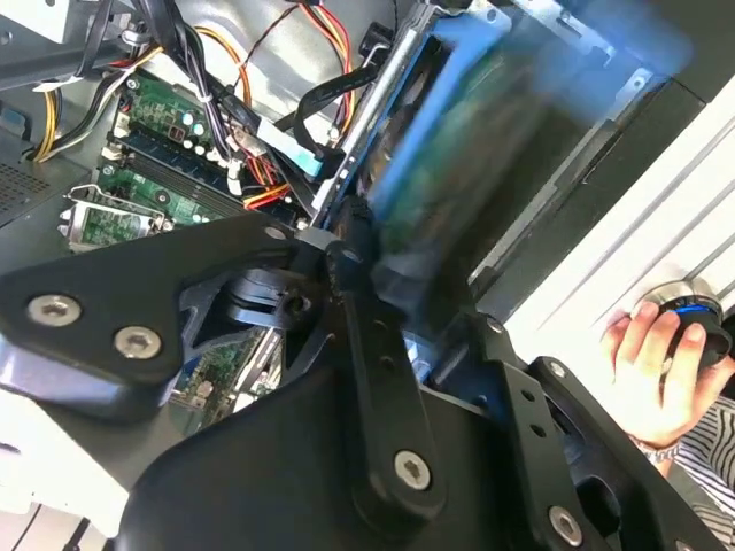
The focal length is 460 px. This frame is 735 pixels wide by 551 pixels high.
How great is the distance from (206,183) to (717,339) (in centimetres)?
42.6

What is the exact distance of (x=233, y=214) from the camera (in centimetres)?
35.6

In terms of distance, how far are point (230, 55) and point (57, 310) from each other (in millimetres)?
291

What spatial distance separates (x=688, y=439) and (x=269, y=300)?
2.731ft

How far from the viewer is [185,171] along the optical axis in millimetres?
318

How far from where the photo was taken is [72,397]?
0.198 ft

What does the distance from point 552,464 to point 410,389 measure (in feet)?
0.087

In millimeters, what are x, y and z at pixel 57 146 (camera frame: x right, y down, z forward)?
(-226, -93, 331)

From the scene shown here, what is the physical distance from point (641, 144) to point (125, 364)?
0.187 meters

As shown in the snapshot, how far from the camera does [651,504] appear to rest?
0.081m

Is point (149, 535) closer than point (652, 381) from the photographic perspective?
Yes

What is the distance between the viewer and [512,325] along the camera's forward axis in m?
0.438

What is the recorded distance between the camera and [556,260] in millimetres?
199

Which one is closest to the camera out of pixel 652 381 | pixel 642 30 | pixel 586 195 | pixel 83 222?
pixel 642 30

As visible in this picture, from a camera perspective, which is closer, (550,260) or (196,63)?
(550,260)

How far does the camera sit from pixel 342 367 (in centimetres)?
8.1

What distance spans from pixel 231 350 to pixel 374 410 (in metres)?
0.398

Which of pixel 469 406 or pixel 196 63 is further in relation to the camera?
pixel 196 63

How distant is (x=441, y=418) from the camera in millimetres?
83

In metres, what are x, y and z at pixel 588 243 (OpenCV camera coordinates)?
(0.193, -0.026, 0.392)

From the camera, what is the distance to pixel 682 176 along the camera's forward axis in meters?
0.359

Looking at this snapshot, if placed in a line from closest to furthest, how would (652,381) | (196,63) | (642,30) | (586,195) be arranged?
(642,30) → (586,195) → (196,63) → (652,381)

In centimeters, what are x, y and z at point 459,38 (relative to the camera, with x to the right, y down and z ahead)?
(3.5, -8.7, 16.7)
